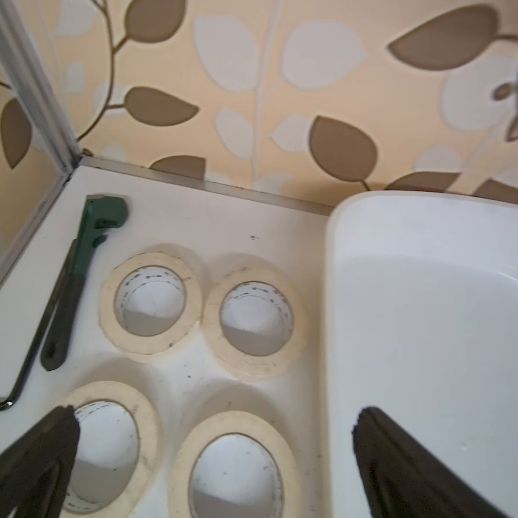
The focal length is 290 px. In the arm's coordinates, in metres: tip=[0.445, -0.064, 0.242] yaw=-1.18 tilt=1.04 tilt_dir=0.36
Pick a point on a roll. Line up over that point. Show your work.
Roll: at (147, 268)
Going straight down, the gripper lands at: (206, 444)
Offset right in the image ≈ -0.074 m
Offset up in the image ≈ 0.168 m
Image right, in the arm's axes = (cos(yaw), sin(yaw)) = (cos(-1.18), sin(-1.18)) = (0.381, -0.925)
Image up, in the arm's axes = (-sin(yaw), cos(yaw)) = (0.925, 0.381)
Move = offset right × image right + offset up × image up = -0.074 × (0.381, -0.925) + 0.168 × (0.925, 0.381) = (0.127, 0.132) m
Goal = tip + move = (0.445, -0.064) + (0.127, 0.132) = (0.572, 0.068) m
Distance to move = √(0.127² + 0.132²) = 0.183 m
Lined up before moving (within 0.02 m)? 0.183 ≥ 0.02, so no
